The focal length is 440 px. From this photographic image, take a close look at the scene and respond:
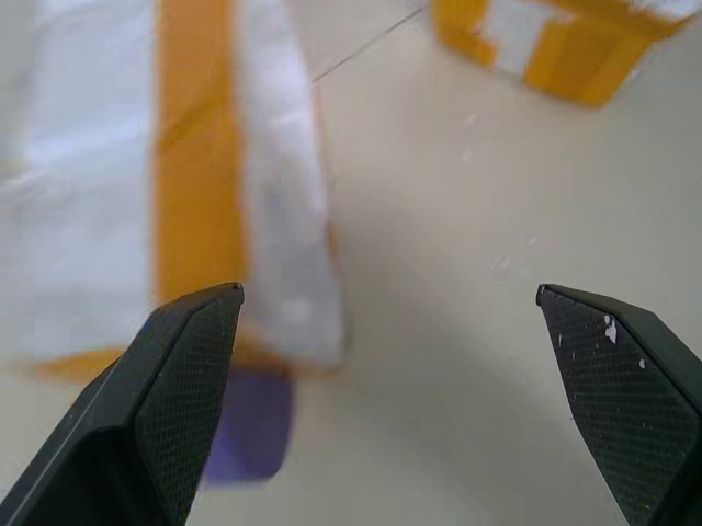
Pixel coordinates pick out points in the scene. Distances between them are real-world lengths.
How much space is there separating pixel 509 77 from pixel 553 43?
47 mm

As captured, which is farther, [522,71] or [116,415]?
[522,71]

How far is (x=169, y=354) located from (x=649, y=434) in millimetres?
74

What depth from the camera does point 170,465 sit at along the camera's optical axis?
64 millimetres

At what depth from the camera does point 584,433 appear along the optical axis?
0.08m

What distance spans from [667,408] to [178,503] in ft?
0.24

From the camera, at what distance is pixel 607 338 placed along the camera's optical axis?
0.250ft

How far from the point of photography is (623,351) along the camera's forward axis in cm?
7.1

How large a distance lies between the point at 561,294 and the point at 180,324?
7.8cm

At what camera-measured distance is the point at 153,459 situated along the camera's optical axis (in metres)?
0.06

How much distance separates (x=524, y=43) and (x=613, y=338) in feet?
1.01

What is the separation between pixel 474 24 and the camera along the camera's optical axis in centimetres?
32.5

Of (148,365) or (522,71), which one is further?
(522,71)

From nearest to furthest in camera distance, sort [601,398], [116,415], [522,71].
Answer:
[116,415] → [601,398] → [522,71]

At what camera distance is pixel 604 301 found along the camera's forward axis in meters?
0.08

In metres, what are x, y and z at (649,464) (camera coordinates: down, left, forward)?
(0.030, -0.045, 0.065)

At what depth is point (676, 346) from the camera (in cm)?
6.8

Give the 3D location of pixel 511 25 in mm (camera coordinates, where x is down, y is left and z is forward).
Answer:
(-173, -116, 307)

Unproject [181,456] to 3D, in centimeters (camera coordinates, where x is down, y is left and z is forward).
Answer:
(3.0, 2.6, 6.7)

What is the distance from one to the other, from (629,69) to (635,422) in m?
0.30

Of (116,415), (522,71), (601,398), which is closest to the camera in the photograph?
(116,415)

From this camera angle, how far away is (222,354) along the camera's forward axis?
0.09 metres

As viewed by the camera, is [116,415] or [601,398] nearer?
[116,415]
